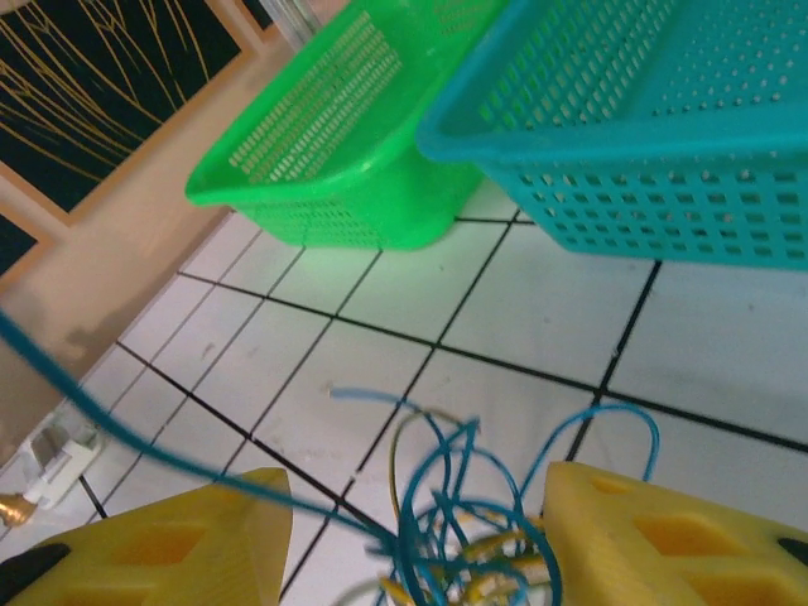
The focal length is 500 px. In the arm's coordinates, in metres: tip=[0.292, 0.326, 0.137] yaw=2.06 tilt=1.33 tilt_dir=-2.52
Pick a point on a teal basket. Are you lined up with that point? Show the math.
Teal basket: at (640, 125)
Spot straight below the gripper: below the picture
Gap right in the picture ≈ 0.077 m
Gap up in the picture ≈ 0.109 m
Picture right, in the arm's axes = (cos(yaw), sin(yaw)) = (cos(2.06), sin(2.06)) = (-0.470, 0.883)
Picture up, in the arm's axes = (-sin(yaw), cos(yaw)) = (-0.883, -0.470)
Move = gap right × picture right + gap up × picture up = 0.077 × (-0.470, 0.883) + 0.109 × (-0.883, -0.470) = (-0.132, 0.017) m
Target = tip + move = (0.292, 0.326) + (-0.132, 0.017) = (0.160, 0.343) m
Distance to move = √((-0.132)² + 0.017²) = 0.133 m
Lined up (within 0.02 m)? 0.133 ≥ 0.02, so no
